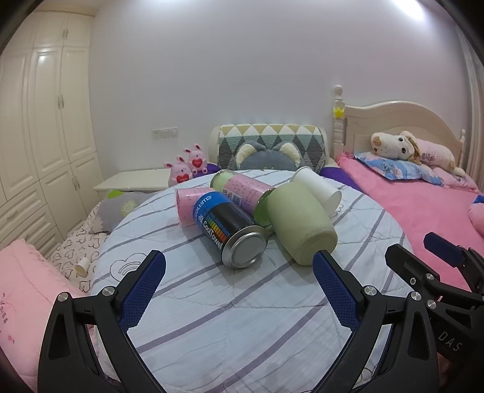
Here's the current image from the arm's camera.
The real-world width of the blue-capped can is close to 5.3 centimeters.
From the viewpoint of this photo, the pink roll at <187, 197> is 28.2 centimeters away.
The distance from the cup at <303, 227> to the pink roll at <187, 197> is 17.6 centimeters.
